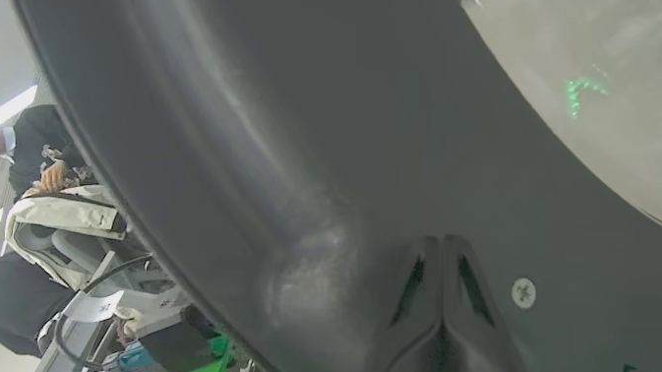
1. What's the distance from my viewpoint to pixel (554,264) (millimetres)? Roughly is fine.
That's 113 millimetres.
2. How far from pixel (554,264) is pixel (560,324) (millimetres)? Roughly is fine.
The distance is about 15 millimetres.
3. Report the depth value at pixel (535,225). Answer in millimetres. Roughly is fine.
About 113 millimetres.
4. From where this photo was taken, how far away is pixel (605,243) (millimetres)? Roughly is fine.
I'd estimate 116 millimetres.
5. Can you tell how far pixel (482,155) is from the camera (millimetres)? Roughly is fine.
113 millimetres or so.
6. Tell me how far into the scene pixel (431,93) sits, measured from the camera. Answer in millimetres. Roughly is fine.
112 millimetres or so.
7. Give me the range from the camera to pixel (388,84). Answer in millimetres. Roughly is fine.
It's about 112 millimetres away.
